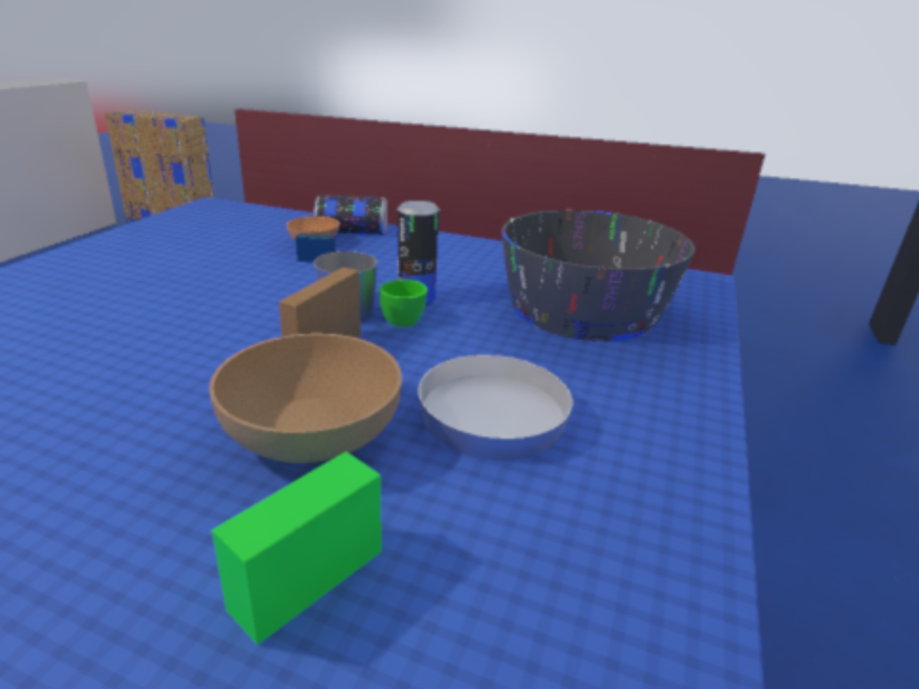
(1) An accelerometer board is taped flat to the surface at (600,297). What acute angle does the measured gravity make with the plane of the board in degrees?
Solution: 12
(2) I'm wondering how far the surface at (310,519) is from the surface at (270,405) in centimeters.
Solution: 24.0
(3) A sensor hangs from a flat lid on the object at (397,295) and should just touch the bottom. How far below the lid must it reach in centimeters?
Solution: 3.7
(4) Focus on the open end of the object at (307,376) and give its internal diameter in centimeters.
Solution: 16.3
